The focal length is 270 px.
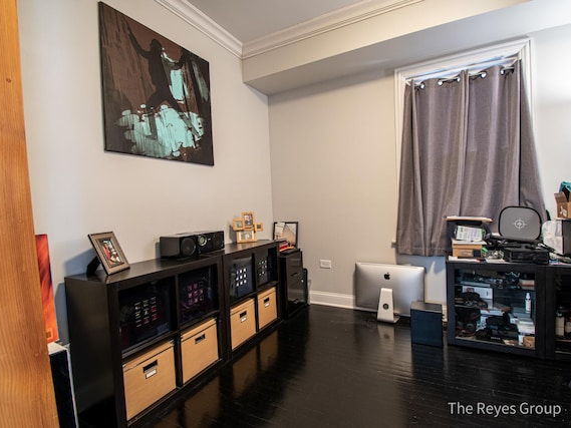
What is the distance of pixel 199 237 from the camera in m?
2.16

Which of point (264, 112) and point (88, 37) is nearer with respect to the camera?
point (88, 37)

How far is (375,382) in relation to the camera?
1.80 metres

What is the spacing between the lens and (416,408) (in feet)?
5.10

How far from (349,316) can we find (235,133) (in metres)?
2.32

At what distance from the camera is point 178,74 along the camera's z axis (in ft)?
7.65

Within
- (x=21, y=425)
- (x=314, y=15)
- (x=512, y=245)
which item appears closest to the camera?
(x=21, y=425)

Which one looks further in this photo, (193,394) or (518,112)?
(518,112)

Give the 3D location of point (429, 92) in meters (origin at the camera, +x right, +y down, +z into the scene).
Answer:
(1.42, -1.20, 2.64)

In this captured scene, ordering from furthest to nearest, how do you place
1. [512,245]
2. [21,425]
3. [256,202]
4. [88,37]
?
[256,202] > [512,245] > [88,37] > [21,425]

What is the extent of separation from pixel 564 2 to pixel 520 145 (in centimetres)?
103

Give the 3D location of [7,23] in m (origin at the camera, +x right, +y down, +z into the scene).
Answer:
(-0.82, -0.57, 0.85)

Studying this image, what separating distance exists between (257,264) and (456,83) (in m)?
2.55

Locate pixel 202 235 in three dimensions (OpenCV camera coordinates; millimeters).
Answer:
(-650, 165, 2185)

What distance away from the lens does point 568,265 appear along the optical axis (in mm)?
1875

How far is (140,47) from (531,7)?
2899mm

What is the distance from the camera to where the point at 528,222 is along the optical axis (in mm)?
2227

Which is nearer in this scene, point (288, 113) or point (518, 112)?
point (518, 112)

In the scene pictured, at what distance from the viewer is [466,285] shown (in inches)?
89.3

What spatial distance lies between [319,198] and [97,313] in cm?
239

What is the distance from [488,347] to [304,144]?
8.69ft

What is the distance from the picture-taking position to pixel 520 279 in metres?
2.10

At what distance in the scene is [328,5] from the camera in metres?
2.43
